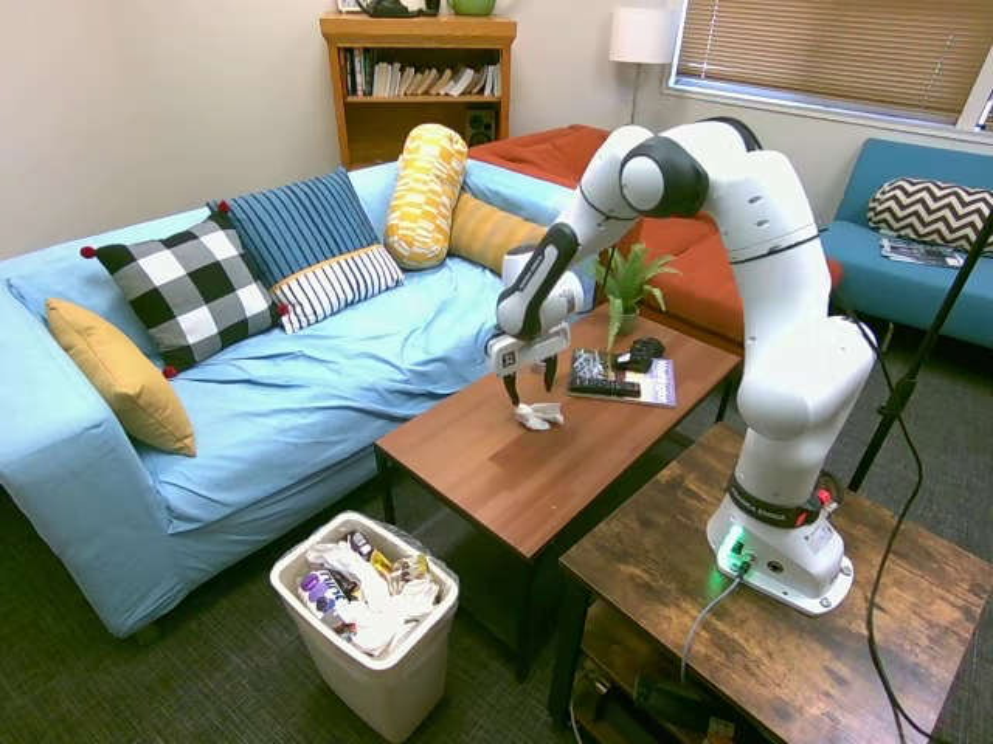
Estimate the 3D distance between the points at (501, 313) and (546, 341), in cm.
22.7
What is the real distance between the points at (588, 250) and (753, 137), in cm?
27.4
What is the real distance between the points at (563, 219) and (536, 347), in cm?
37.3
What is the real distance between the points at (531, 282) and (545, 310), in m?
0.078
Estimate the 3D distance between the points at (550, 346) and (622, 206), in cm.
44.8
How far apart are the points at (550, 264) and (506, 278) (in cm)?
20.6
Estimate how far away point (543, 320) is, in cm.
109.6
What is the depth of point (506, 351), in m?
1.251
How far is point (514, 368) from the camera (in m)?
1.281
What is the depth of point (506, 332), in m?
1.111
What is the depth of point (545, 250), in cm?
99.2
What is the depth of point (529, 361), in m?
1.298
